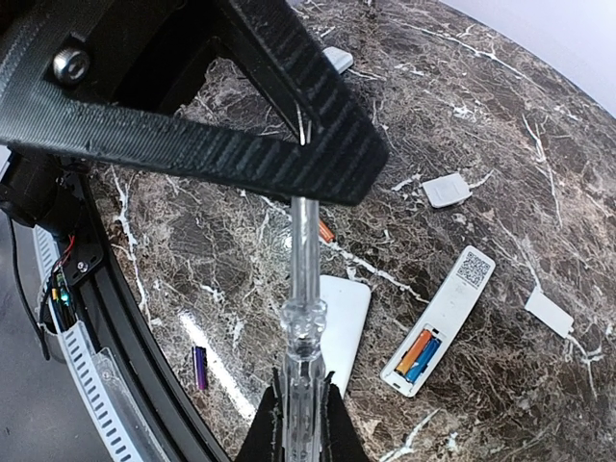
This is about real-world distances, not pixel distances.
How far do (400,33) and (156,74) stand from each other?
0.518 m

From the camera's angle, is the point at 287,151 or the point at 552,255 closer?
the point at 287,151

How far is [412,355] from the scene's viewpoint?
0.844 ft

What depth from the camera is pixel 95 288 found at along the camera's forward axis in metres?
0.351

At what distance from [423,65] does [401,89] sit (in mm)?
70

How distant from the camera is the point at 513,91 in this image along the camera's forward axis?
38.0cm

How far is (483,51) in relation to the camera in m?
0.422

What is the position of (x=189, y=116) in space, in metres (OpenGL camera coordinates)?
(-0.159, 0.166, -0.441)

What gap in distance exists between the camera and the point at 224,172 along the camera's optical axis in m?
0.064

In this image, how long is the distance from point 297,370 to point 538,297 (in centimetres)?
30.7

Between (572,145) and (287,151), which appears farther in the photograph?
(572,145)

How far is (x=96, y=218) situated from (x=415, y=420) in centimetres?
44.7

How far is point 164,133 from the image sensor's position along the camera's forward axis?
0.059 meters

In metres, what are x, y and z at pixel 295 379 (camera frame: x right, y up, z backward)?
(-0.001, -0.039, -0.081)

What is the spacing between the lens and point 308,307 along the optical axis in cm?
7.9

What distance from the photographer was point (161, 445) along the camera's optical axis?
10.41 inches

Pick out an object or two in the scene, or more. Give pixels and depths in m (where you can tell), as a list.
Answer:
- blue battery [421, 360]: 0.253 m
- loose orange battery [325, 231]
- purple battery [199, 367]: 0.290 m
- white remote [441, 318]: 0.263 m

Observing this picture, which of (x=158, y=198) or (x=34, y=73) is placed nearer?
(x=34, y=73)
